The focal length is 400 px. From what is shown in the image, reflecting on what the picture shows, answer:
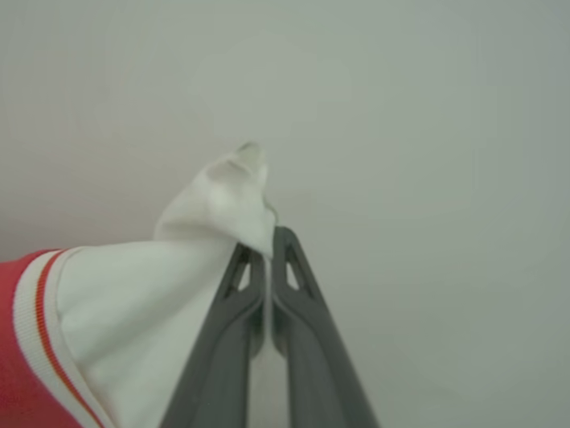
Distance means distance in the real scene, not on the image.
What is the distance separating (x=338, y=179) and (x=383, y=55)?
8.0cm

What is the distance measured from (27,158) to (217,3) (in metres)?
0.170

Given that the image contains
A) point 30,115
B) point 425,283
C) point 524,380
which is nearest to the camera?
point 30,115

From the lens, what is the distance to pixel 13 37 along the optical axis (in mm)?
237

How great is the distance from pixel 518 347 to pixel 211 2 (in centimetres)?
33.8

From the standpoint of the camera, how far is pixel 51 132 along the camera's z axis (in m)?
0.260

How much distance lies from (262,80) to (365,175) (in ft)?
0.300

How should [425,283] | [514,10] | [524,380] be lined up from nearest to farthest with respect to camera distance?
[514,10], [425,283], [524,380]

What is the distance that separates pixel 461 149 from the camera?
25.8 cm

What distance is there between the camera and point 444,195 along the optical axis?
271mm

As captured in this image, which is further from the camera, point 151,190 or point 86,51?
point 151,190

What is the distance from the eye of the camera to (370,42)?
0.235 metres

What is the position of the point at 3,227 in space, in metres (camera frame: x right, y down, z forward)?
(-0.219, 0.010, 0.291)

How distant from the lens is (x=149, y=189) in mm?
274

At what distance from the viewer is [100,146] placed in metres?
0.263

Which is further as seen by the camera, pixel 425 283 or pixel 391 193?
pixel 425 283

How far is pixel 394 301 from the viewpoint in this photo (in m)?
0.305

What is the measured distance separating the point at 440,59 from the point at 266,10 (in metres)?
0.107

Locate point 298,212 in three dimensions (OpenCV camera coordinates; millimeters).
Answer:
(9, -1, 278)

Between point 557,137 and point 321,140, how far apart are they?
149mm

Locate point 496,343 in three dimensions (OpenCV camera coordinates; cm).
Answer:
(16.8, 10.4, 31.8)

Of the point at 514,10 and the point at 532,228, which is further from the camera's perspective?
the point at 532,228

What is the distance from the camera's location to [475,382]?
336 millimetres
